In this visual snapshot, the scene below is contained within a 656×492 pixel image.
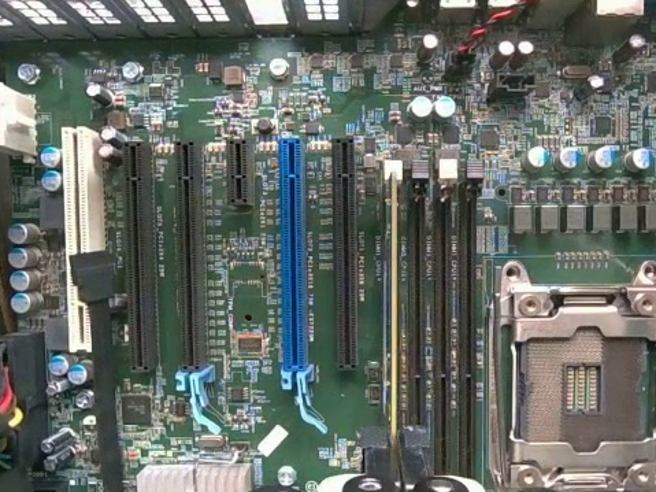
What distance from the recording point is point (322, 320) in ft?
0.719

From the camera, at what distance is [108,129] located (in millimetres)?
214

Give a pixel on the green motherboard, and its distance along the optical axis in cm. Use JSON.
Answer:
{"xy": [241, 121], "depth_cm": 22.2}

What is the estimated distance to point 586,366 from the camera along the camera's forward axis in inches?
8.28

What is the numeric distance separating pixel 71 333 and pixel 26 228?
4.6 centimetres

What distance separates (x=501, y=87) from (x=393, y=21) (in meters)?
0.051

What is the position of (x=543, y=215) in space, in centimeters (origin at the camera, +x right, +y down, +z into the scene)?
(8.5, -1.2, 20.9)

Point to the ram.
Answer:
(393, 299)

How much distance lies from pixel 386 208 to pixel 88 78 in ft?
0.430

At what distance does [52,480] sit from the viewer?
224mm

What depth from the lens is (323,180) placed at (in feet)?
0.721

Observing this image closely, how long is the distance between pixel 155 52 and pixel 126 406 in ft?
0.473

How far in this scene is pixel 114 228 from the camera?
22.4cm

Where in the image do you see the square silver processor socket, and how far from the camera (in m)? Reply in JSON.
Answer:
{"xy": [582, 381], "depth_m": 0.210}

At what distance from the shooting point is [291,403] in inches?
8.64

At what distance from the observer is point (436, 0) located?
0.685 ft

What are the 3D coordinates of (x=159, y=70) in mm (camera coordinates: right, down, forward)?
(-67, -70, 224)
